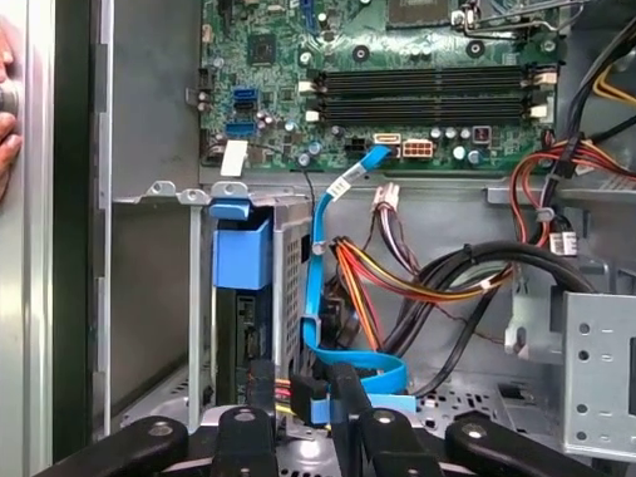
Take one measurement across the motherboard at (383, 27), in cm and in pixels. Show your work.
Physical size ≈ 24.3 cm
Endpoints: (202, 24), (558, 30)
Size in the image = √((558 - 202)² + (30 - 24)²) = 356 px
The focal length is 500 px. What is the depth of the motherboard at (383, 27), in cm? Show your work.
Distance from the camera = focal length · physical size / size in the image = 500 · 24.3 / 356 = 34.1 cm
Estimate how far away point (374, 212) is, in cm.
34.5
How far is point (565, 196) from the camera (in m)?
0.28
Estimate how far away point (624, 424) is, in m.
0.18
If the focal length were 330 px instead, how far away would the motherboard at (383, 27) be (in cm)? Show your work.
Distance from the camera = focal length · physical size / size in the image = 330 · 24.3 / 356 = 22.5 cm
